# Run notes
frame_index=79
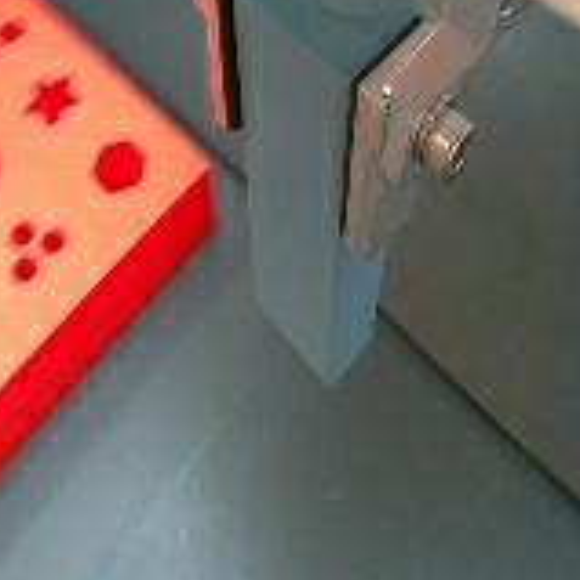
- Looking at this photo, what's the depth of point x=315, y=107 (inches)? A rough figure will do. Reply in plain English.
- It's 5 inches away.
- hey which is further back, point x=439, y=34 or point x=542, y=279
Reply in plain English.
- point x=542, y=279
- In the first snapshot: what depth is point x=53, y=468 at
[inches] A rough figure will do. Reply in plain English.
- The depth is 13 inches.
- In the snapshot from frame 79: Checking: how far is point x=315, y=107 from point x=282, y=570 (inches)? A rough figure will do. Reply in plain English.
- The distance is about 10 inches.
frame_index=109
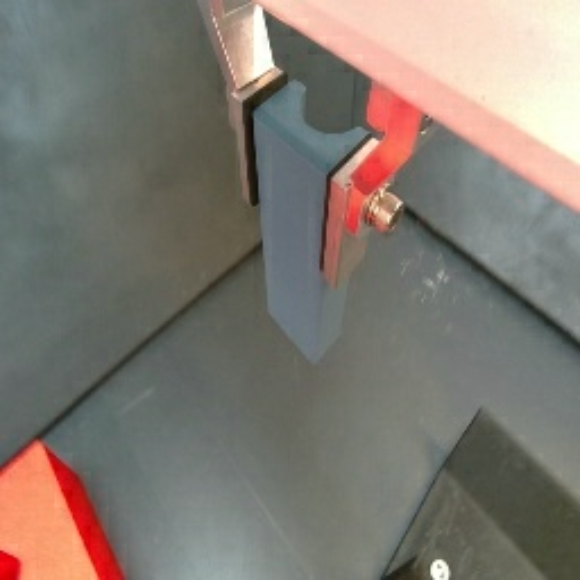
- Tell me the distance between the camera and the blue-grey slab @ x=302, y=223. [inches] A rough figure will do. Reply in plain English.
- Close to 5 inches.
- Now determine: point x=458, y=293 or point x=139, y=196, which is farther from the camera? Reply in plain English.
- I'd go with point x=458, y=293.
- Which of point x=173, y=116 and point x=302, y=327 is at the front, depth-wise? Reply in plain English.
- Point x=302, y=327 is closer.
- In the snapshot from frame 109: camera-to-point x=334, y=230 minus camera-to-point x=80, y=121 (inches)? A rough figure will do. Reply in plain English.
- My estimate is -5 inches.
